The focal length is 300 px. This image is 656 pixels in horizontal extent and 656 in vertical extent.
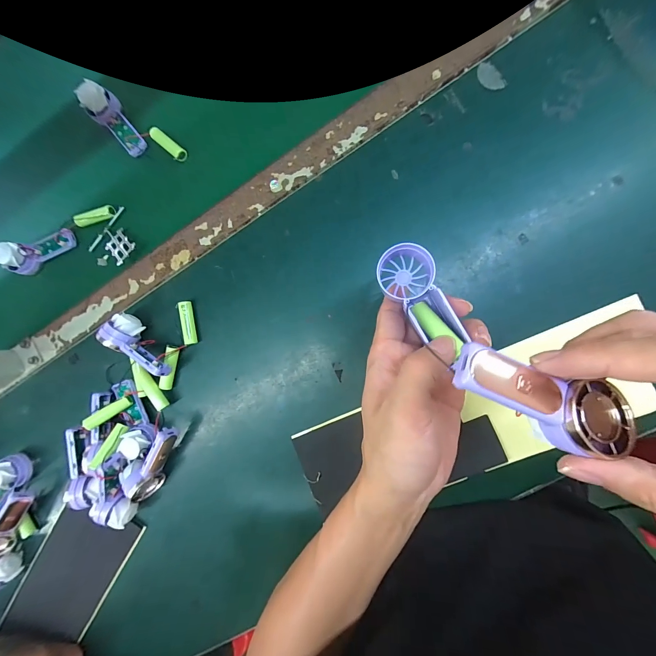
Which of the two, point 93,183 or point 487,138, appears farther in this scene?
point 93,183

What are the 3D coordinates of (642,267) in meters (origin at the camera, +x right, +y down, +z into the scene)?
(0.304, -0.058, 0.291)

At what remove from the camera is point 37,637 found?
0.38 meters

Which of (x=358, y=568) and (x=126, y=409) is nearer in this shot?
(x=358, y=568)

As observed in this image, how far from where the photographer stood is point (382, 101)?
12.73 inches

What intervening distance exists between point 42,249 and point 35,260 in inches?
0.66

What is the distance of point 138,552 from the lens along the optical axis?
38.8 cm

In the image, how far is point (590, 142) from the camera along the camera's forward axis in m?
0.30

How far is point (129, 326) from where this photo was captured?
351 mm

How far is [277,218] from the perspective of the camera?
13.50 inches

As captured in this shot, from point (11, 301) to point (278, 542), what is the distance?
49.2cm

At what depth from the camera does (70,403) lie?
418 millimetres

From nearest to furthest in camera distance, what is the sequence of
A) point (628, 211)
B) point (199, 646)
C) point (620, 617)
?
point (620, 617) → point (628, 211) → point (199, 646)

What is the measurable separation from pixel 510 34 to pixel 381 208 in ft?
0.71

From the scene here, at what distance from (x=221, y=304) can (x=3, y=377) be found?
0.32 metres

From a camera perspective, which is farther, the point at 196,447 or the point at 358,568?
the point at 196,447

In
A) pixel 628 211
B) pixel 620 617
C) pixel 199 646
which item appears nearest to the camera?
pixel 620 617

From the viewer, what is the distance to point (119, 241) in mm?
374

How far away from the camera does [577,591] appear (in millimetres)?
214

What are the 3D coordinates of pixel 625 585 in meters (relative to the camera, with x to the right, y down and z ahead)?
(0.207, 0.179, 0.210)

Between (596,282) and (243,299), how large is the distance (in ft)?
1.22

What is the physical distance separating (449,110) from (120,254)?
41.1cm

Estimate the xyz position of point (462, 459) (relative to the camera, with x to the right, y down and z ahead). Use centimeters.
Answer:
(14.2, 13.9, 32.0)
